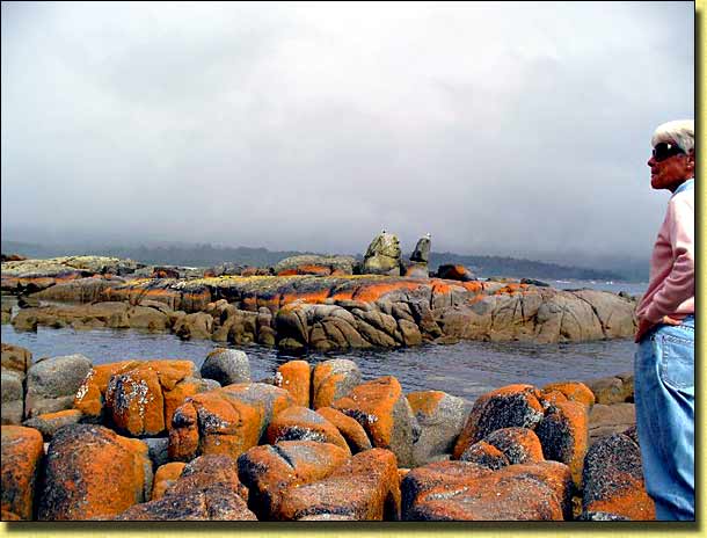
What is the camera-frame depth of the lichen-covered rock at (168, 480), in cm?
428.9
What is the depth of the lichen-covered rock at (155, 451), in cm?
490.2
